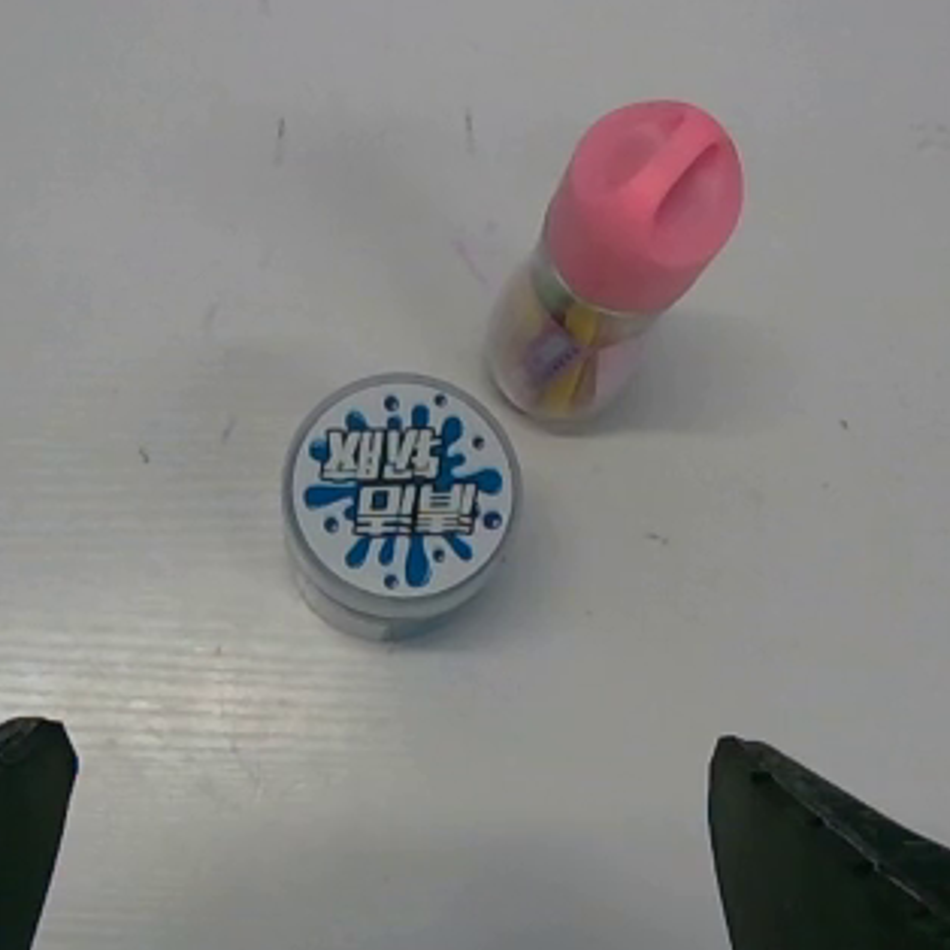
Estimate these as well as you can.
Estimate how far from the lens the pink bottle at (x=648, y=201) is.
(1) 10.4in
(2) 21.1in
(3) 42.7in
1
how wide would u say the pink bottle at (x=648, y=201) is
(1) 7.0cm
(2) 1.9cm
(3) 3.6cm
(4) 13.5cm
3
